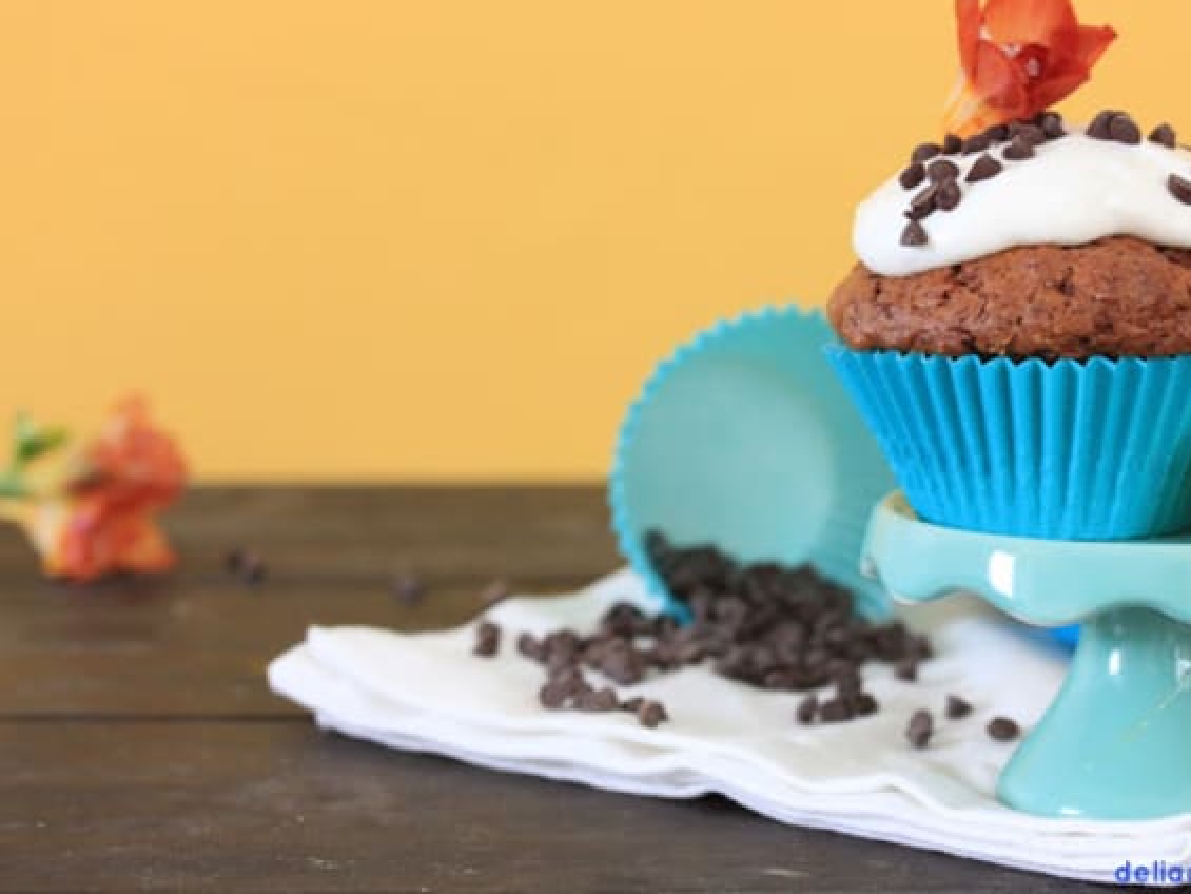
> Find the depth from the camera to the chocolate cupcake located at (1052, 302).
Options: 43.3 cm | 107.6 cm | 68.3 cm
43.3 cm
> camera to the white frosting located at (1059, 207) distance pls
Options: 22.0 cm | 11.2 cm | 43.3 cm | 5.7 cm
43.3 cm
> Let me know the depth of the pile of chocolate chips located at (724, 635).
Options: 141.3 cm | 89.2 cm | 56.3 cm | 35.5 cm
56.3 cm
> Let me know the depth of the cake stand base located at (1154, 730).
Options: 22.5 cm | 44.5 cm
44.5 cm
